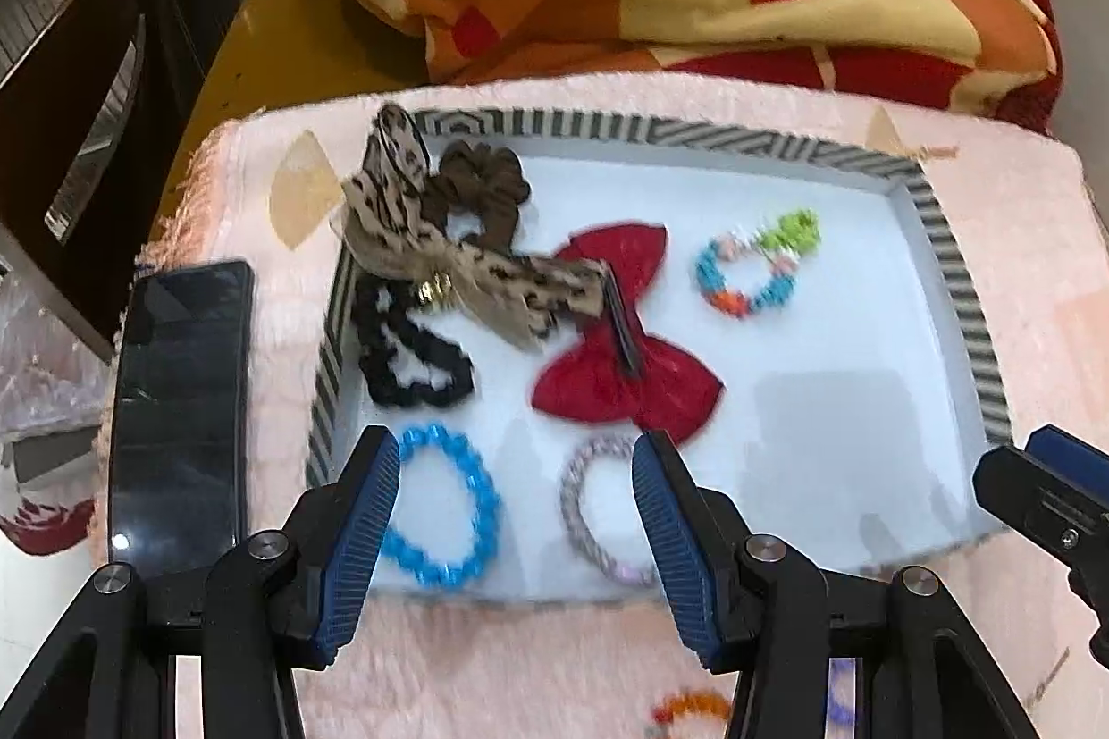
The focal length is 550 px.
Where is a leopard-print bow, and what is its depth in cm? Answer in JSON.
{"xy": [512, 294], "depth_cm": 23.8}
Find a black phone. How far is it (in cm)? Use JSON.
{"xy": [180, 398], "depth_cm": 22.2}
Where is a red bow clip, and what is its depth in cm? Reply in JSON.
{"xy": [621, 374], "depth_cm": 22.4}
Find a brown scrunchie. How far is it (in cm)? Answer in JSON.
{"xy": [483, 180], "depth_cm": 26.2}
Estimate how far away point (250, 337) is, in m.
0.245
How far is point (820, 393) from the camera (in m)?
0.236
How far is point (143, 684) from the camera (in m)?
0.050
